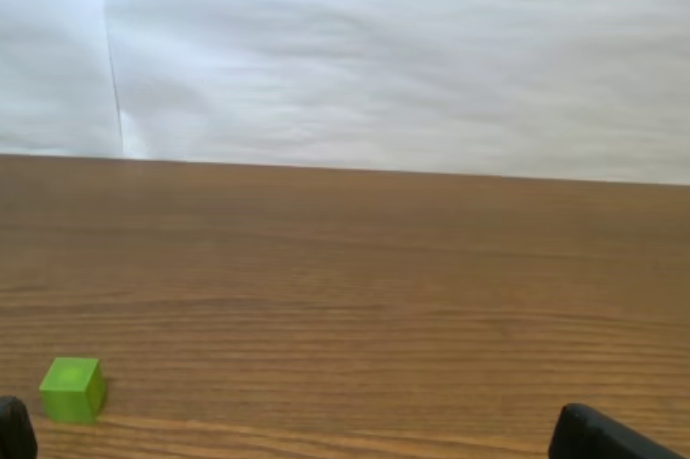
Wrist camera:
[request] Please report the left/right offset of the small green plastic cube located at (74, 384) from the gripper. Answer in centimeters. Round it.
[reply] 12 centimeters left
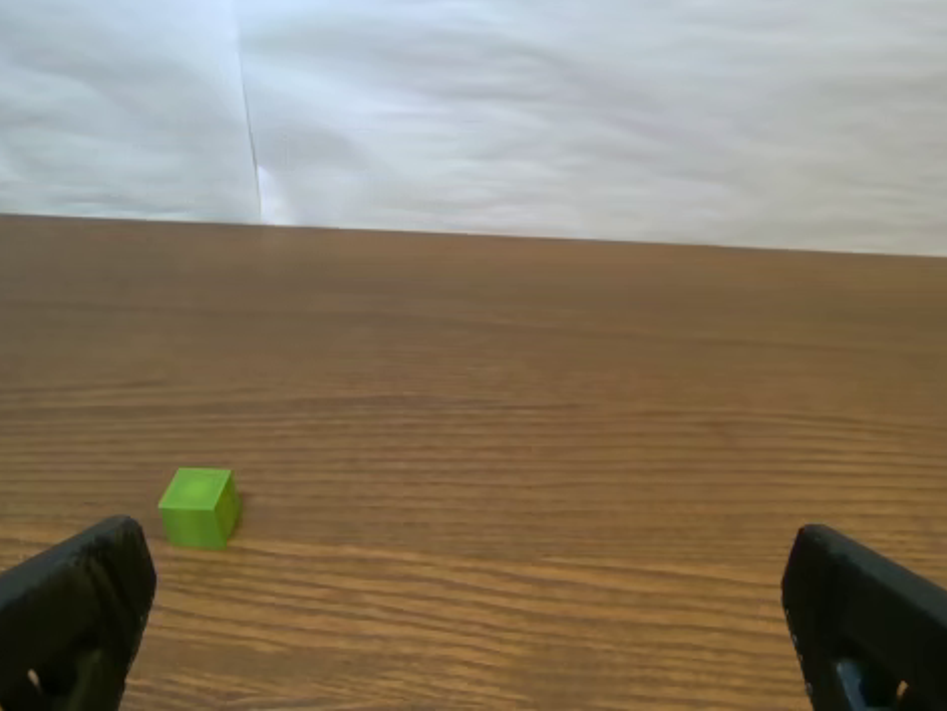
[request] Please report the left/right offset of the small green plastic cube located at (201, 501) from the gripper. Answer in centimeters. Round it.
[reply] 12 centimeters left
